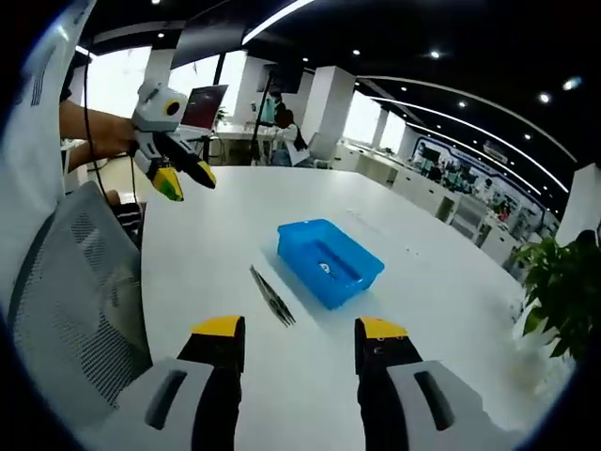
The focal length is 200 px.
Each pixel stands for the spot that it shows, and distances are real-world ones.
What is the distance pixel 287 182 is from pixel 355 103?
5.237m

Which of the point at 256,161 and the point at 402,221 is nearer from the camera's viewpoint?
the point at 402,221

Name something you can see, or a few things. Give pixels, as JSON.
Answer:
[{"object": "grey mesh chair", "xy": [75, 282]}]

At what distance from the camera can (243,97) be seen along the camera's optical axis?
3.357m

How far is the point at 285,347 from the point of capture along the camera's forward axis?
21.4 cm

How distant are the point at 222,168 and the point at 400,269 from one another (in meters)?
0.729

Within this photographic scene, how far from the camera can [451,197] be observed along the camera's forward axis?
2.117 m

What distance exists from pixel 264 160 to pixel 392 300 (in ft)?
7.943

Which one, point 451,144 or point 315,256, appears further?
point 451,144

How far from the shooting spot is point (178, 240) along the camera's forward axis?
32.7cm

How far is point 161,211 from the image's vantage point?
0.386 metres

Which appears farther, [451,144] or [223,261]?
[451,144]

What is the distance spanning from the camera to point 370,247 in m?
0.471

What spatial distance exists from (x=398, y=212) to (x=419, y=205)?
78.44 inches

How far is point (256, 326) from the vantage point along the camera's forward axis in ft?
0.756

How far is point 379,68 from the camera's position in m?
2.817

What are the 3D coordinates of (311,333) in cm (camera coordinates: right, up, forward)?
(1.3, -13.8, 24.0)

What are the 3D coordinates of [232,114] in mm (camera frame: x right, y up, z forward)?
(-1475, 2459, 3518)
